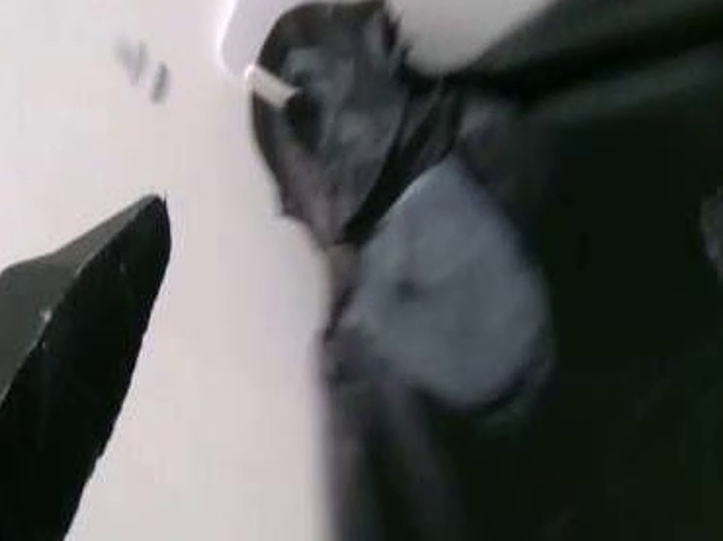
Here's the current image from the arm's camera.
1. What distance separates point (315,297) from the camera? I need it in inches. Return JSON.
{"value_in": 12.3}
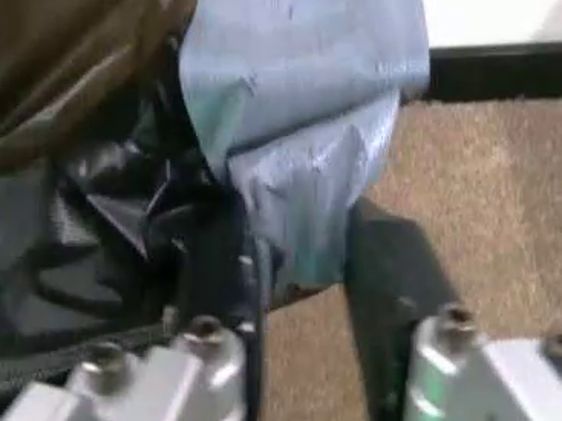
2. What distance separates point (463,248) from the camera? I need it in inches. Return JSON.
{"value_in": 18.4}
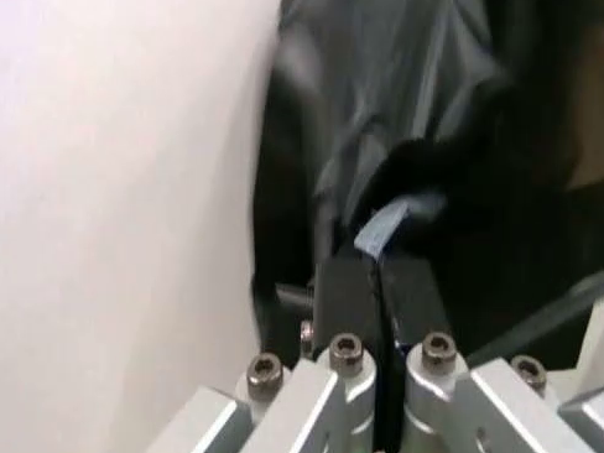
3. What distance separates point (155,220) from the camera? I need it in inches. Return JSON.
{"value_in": 12.5}
